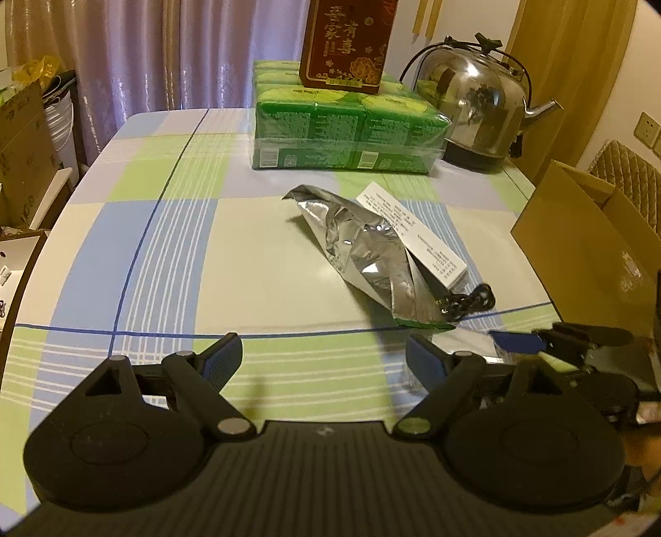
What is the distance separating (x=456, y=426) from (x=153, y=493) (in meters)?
0.063

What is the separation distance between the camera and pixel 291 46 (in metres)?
1.081

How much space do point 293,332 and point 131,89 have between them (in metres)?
1.363

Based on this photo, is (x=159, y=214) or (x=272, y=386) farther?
(x=159, y=214)

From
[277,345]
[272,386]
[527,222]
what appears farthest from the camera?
[527,222]

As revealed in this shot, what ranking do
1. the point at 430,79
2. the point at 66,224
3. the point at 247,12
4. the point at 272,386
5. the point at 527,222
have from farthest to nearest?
the point at 247,12 > the point at 430,79 > the point at 527,222 > the point at 66,224 > the point at 272,386

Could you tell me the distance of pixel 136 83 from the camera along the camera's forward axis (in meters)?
0.966

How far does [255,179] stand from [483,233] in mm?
305

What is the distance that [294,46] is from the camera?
3.558 ft

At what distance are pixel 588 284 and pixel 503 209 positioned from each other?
0.686ft

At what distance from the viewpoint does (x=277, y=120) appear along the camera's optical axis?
0.331 m

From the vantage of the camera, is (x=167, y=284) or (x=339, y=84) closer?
(x=167, y=284)

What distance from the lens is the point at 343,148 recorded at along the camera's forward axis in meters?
0.379

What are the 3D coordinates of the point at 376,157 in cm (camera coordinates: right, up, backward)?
(7.0, 14.5, -40.0)

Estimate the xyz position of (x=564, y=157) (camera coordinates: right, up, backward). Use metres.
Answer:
(0.771, 0.345, -0.731)

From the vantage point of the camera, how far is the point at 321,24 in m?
0.295

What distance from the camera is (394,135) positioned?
376 mm

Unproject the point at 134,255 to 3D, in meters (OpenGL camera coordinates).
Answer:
(-0.188, 0.009, -0.262)

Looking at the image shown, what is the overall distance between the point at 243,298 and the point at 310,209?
100 millimetres

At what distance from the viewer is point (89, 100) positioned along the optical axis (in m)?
0.946

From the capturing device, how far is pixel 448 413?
0.065 meters

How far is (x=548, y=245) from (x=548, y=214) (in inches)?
1.57

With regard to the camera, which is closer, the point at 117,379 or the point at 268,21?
the point at 117,379
